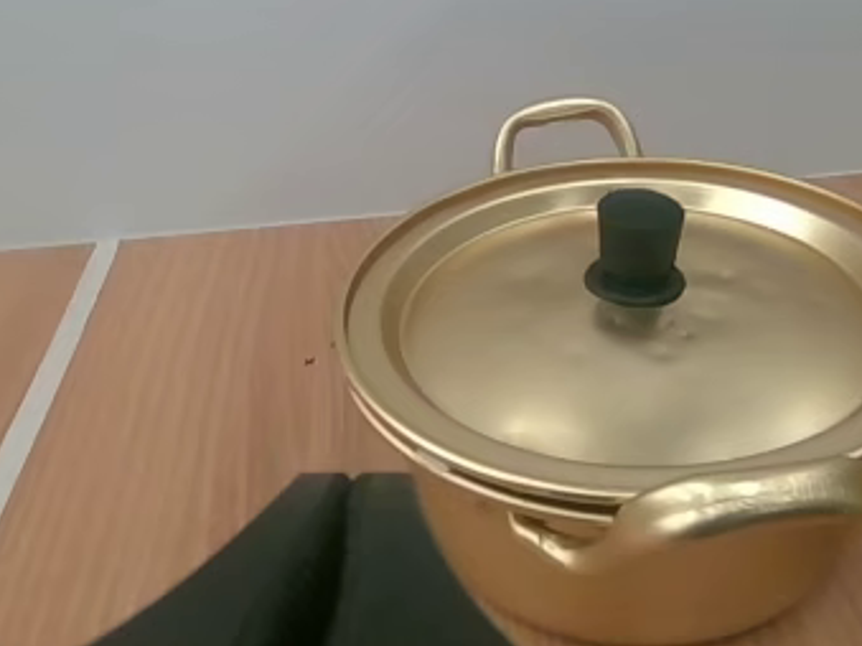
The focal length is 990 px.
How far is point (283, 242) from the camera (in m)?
0.470
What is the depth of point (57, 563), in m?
0.301
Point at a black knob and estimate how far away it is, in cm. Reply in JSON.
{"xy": [642, 219], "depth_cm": 25.9}
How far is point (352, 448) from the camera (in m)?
0.339
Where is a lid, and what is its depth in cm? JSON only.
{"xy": [598, 331], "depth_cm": 25.8}
